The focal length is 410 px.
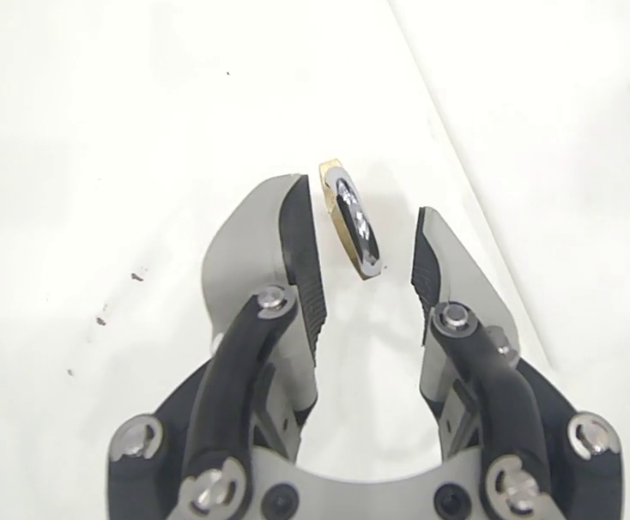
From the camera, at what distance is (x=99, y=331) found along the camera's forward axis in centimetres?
18.5

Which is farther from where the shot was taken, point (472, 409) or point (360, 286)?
point (360, 286)

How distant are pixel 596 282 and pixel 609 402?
61 millimetres

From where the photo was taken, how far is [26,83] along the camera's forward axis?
0.565 feet

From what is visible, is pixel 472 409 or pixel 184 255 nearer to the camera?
pixel 472 409

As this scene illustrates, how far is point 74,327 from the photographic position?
185 millimetres

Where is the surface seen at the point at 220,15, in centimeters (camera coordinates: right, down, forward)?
(-4.0, -10.1, 16.6)

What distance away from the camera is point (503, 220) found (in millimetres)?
174

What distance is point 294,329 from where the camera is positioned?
3.43 inches

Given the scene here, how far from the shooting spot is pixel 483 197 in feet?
0.566

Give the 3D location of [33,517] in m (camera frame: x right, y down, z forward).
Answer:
(-0.123, 0.112, 0.197)

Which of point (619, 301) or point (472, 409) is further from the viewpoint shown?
point (619, 301)

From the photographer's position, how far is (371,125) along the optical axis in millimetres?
170

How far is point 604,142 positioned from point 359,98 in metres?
0.116

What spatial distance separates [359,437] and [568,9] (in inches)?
8.52

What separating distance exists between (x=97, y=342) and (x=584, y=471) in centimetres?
18.0

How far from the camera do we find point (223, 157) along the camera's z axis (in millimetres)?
174

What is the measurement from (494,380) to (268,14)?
163mm

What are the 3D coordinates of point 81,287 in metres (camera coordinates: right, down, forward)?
(-0.095, 0.011, 0.183)

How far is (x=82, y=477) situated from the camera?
7.64 inches

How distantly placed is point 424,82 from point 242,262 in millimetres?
121
